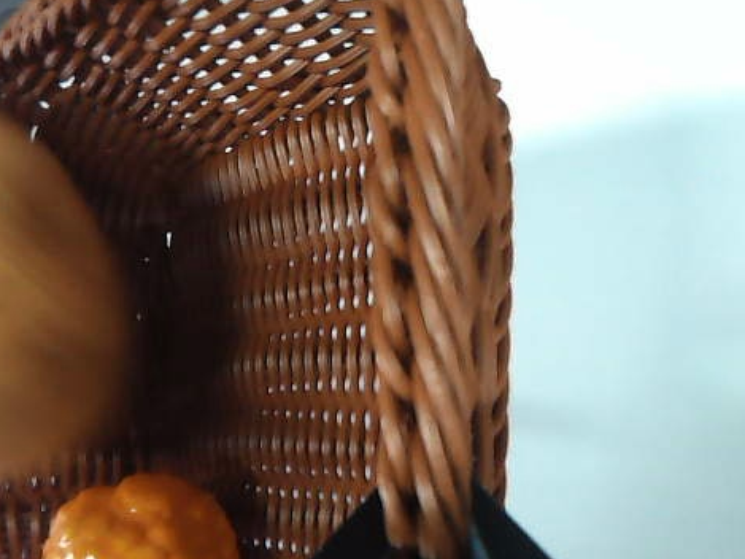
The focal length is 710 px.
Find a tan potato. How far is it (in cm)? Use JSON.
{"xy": [23, 339], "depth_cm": 19.5}
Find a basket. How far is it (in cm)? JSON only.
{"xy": [283, 145], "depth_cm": 21.8}
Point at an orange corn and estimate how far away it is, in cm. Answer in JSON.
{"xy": [138, 553], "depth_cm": 18.5}
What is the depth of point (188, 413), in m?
0.24
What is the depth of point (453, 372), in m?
0.11
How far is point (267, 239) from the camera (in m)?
0.22
